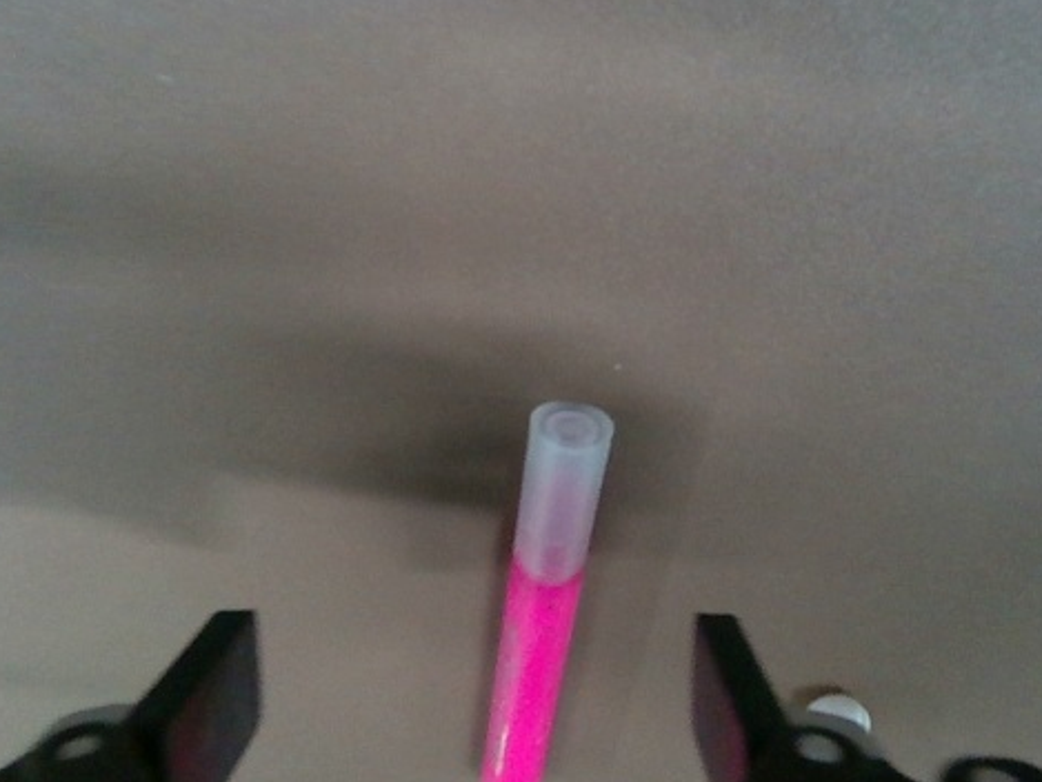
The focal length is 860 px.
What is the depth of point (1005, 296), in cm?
14.2
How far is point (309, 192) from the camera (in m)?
0.135
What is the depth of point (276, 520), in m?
0.176
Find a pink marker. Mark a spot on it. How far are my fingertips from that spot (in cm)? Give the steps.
Where the fingertips would meet: pixel (474, 677), depth ≈ 16.4 cm
Pink marker: pixel (543, 605), depth ≈ 17.4 cm
Ahead = object depth − fingertip depth = 17.4 − 16.4 = 1.0 cm
Right of the fingertips ≈ 1.3 cm
Down from the fingertips ≈ -1.1 cm
Straight-line distance = √(ahead² + right² + down²) = √(1.0² + 1.3² + (-1.1)²) = 2.0 cm
